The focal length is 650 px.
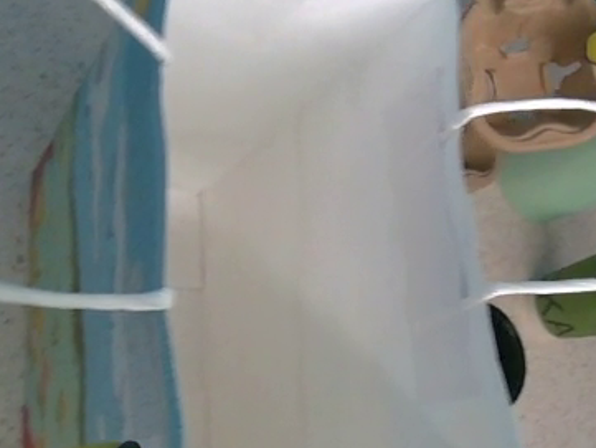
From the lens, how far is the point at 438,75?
252mm

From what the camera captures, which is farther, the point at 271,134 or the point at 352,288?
the point at 271,134

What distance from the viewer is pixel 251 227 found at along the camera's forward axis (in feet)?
1.28

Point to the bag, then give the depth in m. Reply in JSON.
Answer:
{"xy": [327, 258], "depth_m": 0.311}

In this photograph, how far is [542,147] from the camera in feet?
1.32

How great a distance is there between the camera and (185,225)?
1.518ft

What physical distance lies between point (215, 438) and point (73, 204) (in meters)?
0.20

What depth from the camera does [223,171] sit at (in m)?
0.42

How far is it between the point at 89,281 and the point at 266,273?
134 mm

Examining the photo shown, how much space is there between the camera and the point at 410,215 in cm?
26.0

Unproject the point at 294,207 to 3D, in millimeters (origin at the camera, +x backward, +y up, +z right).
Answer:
(-341, 8, -1)

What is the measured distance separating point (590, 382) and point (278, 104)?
0.50 m

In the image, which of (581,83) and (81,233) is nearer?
(81,233)

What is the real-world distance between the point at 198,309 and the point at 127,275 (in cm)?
25.8

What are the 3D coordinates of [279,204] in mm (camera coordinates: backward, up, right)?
(-356, 11, -9)

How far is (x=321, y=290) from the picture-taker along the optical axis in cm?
31.4

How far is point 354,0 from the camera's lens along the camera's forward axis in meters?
0.25

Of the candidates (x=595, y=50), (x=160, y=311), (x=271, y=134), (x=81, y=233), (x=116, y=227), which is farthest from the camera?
(x=595, y=50)
